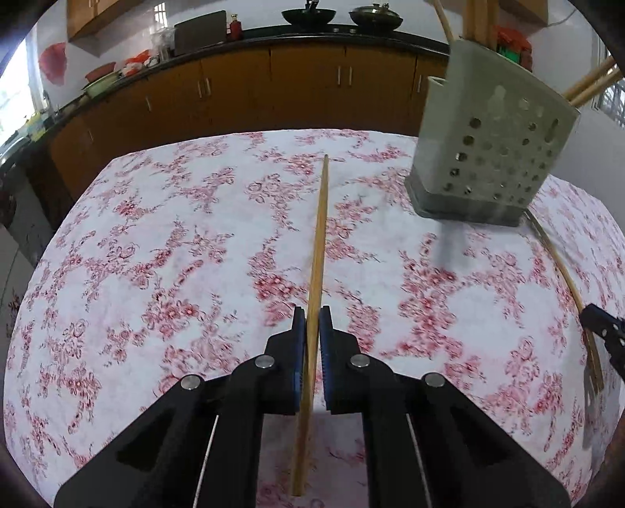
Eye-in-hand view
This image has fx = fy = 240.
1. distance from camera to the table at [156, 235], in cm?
17.1 cm
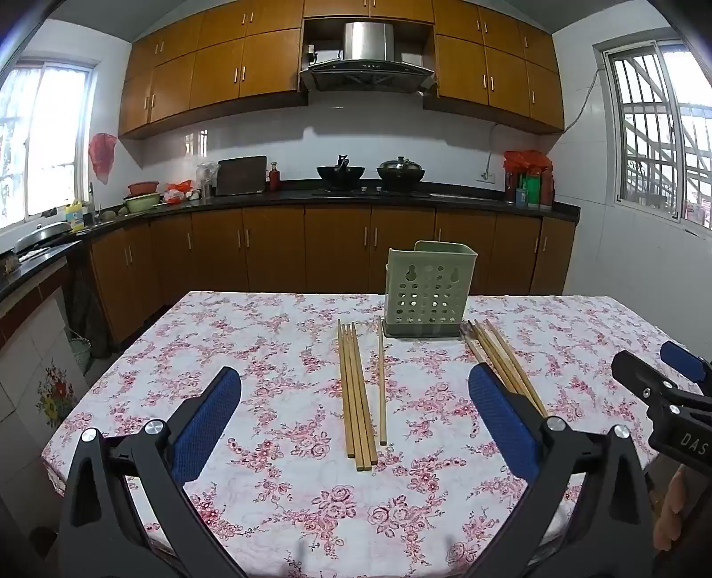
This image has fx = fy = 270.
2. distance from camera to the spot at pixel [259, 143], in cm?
183.4 cm
